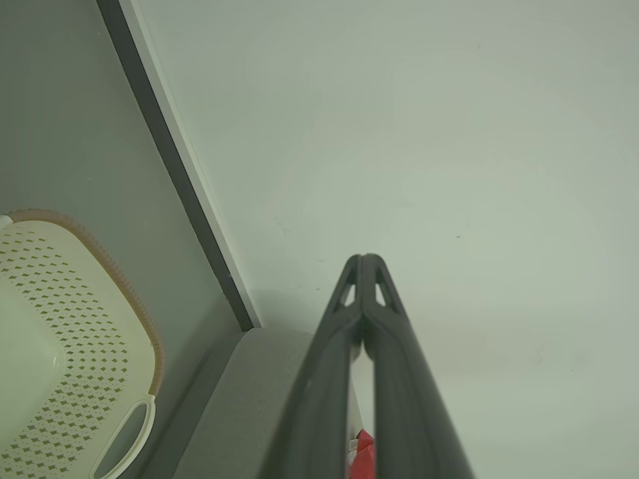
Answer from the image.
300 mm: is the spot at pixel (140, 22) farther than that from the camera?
Yes
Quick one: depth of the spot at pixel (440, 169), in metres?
0.580 m
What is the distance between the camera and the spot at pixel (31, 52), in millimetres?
472 mm
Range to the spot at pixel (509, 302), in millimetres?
690 mm
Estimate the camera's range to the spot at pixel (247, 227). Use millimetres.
710 mm
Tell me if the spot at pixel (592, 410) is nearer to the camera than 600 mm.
No
